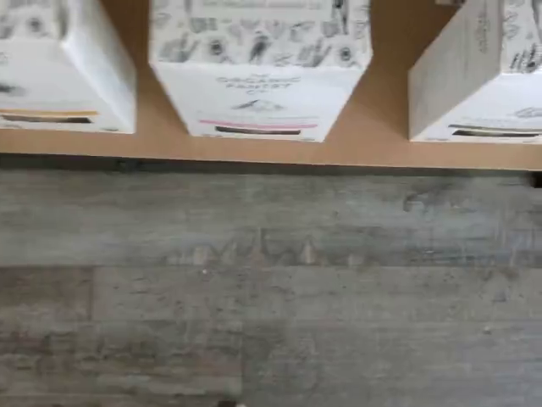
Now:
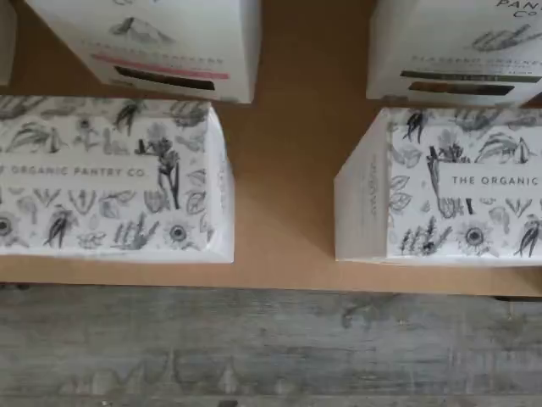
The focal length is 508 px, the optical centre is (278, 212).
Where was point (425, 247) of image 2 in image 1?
[528, 65]
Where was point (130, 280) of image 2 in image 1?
[236, 157]
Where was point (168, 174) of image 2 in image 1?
[339, 7]
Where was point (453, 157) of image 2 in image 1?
out of view
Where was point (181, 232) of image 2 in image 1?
[348, 53]
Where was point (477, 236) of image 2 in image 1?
out of view
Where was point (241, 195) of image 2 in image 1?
hidden
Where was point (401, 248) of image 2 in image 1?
[511, 67]
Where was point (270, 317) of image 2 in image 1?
[342, 202]
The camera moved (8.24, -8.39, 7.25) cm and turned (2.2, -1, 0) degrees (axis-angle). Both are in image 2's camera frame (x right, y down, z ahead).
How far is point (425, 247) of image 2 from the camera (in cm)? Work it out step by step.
Match in image 1: (528, 65)
Lens distortion: small
With the camera's turn undone = (528, 65) rotated by (-2.2, 1, 0) degrees = (536, 85)
Disparity in y = 85 - 247 = -162 px
Pixels from centre = 85 - 212 = -127 px
Depth = (focal length * move down - pixels from centre * move ahead) / disparity = (508 * (-8.39) - (-127) * 7.25) / (-162) = (-4262.12 - (-920.75)) / (-162) = -3341.37 / (-162) = 20.6 cm
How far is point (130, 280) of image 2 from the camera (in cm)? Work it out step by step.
Match in image 1: (236, 157)
Lens distortion: small
With the camera's turn undone = (236, 157) rotated by (-2.2, 1, 0) degrees = (245, 177)
Disparity in x = 245 - 130 = 115 px
Pixels from centre = 245 - 278 = -33 px
Depth = (focal length * move right - pixels from centre * move ahead) / disparity = (508 * 8.24 - (-33) * 7.25) / 115 = (4185.92 - (-239.25)) / 115 = 4425.17 / 115 = 38.5 cm
